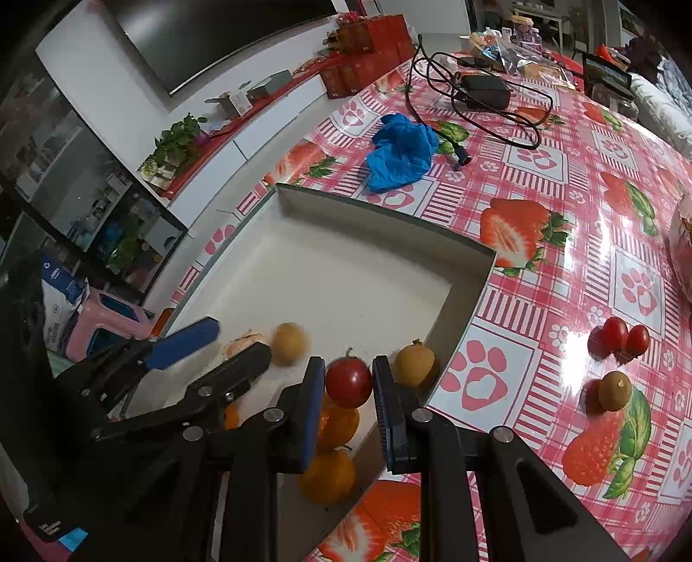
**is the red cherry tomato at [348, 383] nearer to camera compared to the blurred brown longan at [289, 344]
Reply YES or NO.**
YES

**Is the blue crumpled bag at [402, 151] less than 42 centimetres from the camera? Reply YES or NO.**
YES

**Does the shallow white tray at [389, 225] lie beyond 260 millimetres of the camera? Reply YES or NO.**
NO

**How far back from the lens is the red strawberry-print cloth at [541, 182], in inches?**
7.6 inches

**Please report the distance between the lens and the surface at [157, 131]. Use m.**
1.018 metres

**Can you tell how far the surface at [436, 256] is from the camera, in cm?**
18.1 centimetres

